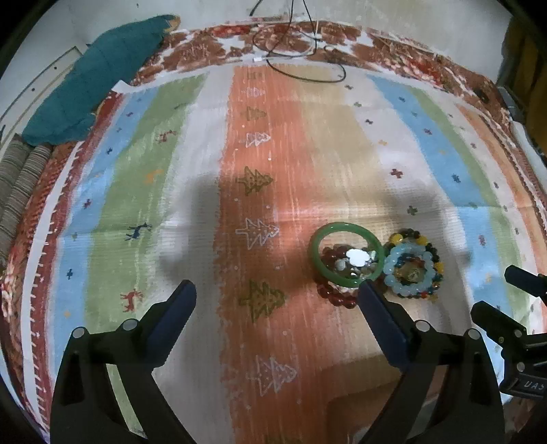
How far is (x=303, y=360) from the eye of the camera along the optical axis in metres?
0.15

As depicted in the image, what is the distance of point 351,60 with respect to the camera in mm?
430

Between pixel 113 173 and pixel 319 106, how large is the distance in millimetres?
350

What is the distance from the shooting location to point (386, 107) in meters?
0.33

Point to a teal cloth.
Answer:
[92, 82]

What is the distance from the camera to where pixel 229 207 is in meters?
0.22

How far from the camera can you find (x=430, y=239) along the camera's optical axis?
20.8cm

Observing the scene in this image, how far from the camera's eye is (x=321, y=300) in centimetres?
18.1

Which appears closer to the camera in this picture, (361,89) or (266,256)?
(266,256)

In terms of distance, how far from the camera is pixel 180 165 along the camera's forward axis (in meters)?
0.24

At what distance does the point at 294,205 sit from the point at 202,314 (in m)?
0.14

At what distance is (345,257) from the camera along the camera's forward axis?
0.648 feet

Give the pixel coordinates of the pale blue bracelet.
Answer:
(393, 282)

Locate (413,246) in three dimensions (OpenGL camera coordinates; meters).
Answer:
(0.156, -0.024, -0.204)

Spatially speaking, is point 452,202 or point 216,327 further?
point 452,202

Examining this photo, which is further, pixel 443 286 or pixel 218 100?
pixel 218 100

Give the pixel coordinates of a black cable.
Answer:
(313, 80)

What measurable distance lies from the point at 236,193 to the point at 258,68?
1.115 feet

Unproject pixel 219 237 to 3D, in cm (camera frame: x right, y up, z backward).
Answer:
(-5.7, -1.2, -20.3)

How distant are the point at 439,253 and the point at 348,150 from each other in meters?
0.18

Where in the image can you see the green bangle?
(345, 226)
